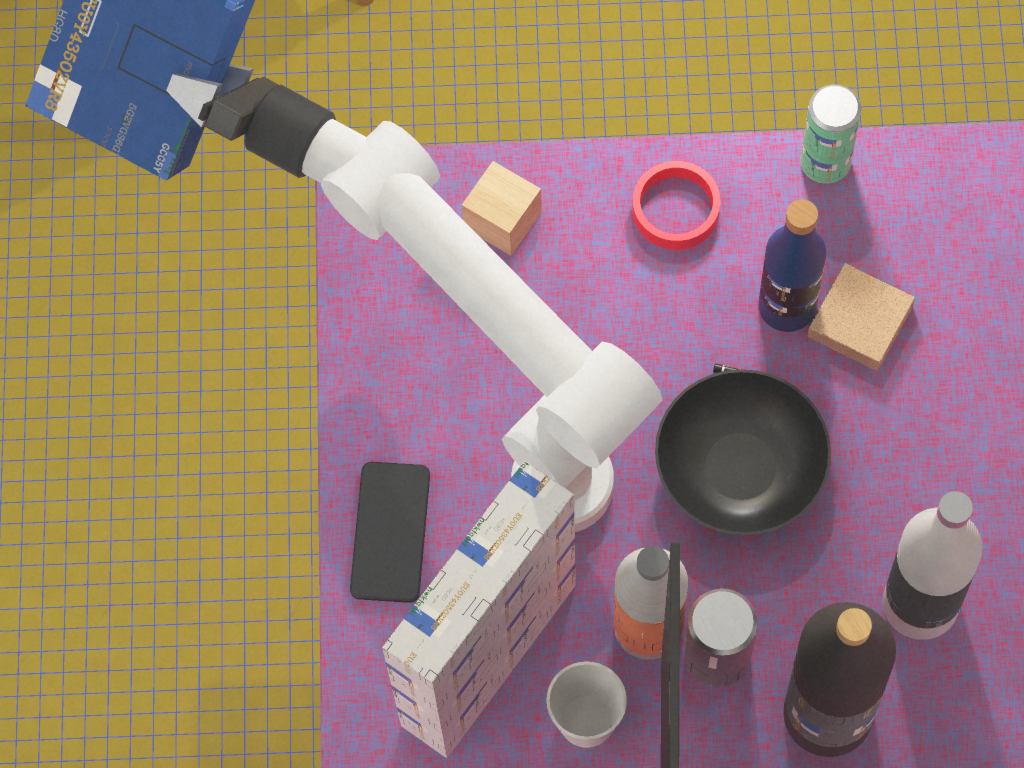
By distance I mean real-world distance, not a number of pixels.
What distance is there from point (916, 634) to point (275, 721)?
1022mm

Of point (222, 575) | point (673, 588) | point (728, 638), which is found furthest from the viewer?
point (222, 575)

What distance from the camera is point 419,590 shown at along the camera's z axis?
294.6 centimetres

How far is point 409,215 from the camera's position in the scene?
9.118 ft

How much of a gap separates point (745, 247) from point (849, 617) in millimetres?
585

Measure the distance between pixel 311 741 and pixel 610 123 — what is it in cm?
91.8

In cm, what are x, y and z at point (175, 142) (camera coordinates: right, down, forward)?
(-32.7, -23.5, 287.1)

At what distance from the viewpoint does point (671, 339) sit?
3.042m

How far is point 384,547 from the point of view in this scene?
9.714 ft

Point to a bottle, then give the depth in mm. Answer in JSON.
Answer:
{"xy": [644, 601], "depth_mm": 2769}

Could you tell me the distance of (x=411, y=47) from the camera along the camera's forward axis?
3.969 m

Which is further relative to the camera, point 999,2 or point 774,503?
point 999,2

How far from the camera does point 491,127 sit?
3923mm

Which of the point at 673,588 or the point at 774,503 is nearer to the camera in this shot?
the point at 673,588

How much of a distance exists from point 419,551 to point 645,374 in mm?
418

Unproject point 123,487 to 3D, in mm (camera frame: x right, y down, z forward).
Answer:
(-494, 132, 3756)

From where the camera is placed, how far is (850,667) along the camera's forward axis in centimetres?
264.0

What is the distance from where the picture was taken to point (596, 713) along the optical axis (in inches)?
114.14
